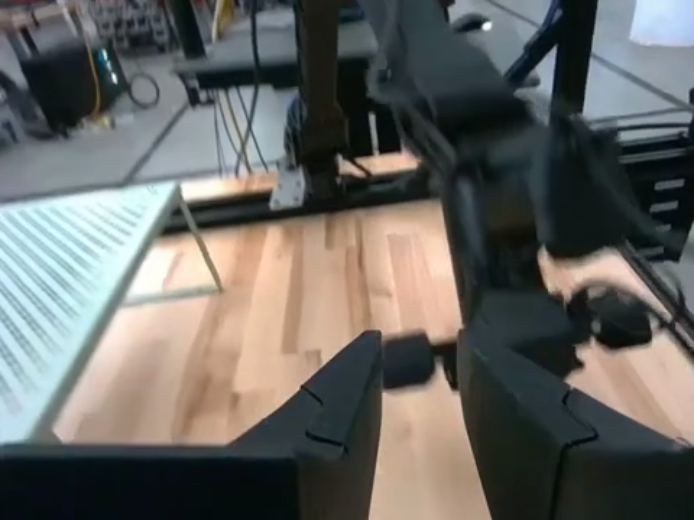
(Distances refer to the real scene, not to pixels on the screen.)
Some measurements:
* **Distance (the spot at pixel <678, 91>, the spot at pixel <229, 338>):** 362.2 cm.
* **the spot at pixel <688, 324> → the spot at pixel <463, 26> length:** 111.8 cm.
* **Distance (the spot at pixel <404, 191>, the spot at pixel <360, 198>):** 6.7 cm.
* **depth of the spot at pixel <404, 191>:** 70.8 cm.
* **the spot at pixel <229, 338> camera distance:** 53.2 cm.
